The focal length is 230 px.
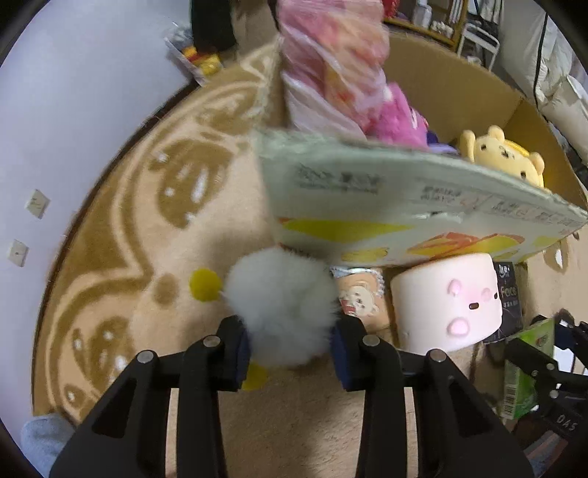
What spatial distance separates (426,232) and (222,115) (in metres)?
0.244

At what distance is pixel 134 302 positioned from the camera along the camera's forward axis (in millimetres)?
150

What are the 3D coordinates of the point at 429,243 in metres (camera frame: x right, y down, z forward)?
(0.071, 0.002, 0.100)

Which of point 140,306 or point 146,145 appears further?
point 146,145

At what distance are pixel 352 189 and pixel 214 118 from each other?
232 millimetres

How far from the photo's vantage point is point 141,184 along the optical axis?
0.642 feet

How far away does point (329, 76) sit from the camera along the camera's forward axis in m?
0.073

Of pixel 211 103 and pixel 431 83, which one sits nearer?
pixel 431 83

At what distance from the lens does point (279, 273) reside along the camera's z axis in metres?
0.100

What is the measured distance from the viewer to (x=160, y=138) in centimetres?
22.4

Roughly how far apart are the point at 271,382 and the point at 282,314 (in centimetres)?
6.3

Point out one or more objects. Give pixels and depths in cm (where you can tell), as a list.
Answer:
- pink plush [397,117]: 11.2 cm
- fluffy white plush [280,305]: 9.4 cm
- small bear-print packet [362,300]: 13.6 cm
- yellow bear [504,154]

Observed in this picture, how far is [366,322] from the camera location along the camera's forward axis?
13.1 cm

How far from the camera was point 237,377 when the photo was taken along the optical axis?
0.212ft

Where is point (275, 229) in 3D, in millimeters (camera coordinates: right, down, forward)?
(-7, -4, 101)

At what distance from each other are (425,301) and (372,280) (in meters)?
0.044

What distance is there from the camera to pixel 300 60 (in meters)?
0.068
